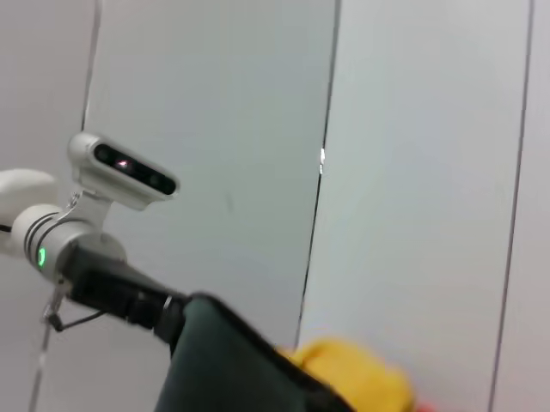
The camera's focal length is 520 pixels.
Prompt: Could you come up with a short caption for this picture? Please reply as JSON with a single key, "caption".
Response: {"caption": "A robot arm with a mounted camera in front of pale wall panels"}

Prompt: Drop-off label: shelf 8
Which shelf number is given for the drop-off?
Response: The drop-off is shelf 8.

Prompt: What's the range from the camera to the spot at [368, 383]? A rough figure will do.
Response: Depth: 533 mm.

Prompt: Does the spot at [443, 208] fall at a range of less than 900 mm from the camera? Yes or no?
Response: yes

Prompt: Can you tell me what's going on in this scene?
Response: A white and black robot arm with a camera mounted on it reaches in from the left, in front of a wall of pale panels with dark seams. A dark green-grey shape with black edges fills the bottom centre, and something blurry and yellow with a bit of red shows behind it.

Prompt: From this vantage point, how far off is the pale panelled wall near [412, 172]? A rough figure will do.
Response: I'd estimate 740 mm.

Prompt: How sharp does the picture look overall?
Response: Rather soft and blurry

